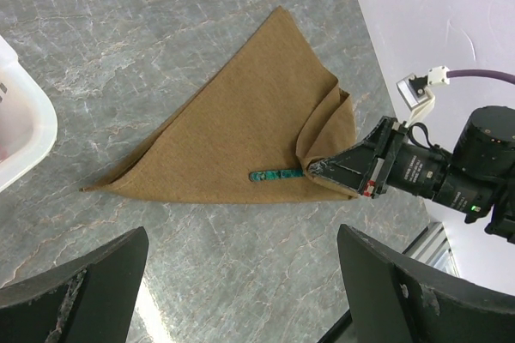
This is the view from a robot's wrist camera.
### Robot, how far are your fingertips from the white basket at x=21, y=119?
I estimate 0.199 m.

